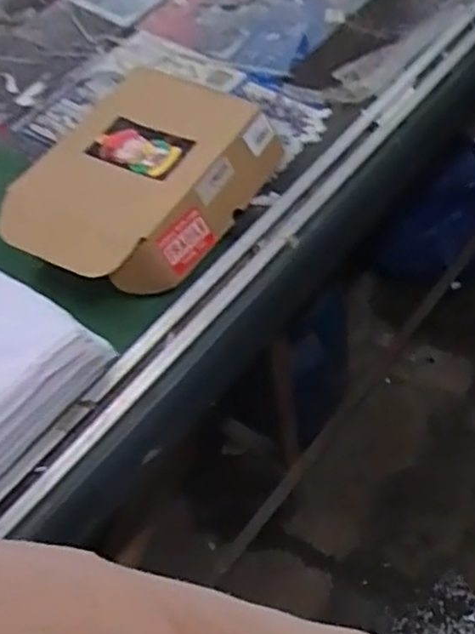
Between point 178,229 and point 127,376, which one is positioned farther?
point 178,229

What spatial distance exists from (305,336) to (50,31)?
2.079 ft

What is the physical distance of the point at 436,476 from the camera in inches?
60.28

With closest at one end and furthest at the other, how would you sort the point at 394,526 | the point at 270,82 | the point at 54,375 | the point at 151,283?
the point at 54,375 < the point at 151,283 < the point at 270,82 < the point at 394,526

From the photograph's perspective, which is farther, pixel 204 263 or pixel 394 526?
pixel 394 526

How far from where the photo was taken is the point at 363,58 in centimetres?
113.4

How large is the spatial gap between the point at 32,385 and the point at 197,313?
8.02 inches

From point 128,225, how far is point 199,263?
9.2 centimetres

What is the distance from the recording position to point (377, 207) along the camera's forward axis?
40.85 inches

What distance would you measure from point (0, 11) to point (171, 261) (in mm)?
625

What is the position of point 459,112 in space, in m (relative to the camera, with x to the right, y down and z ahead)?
(0.354, -0.316, 1.121)

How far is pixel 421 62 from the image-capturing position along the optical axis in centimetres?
108.2

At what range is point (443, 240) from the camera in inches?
77.04

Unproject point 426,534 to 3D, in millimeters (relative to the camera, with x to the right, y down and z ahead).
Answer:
(417, 480, 1421)

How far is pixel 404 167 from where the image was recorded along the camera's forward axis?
3.433ft

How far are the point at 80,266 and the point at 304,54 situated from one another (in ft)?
1.75

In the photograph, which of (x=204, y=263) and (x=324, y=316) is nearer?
(x=204, y=263)

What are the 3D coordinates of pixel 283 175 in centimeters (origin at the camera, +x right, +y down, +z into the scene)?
(6.6, -18.4, 97.4)

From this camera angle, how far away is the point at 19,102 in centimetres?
112.7

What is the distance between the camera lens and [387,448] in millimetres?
1559

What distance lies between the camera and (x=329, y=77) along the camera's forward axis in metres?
1.11

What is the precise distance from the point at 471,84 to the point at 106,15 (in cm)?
61.8

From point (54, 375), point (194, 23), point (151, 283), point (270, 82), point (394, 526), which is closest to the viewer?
point (54, 375)
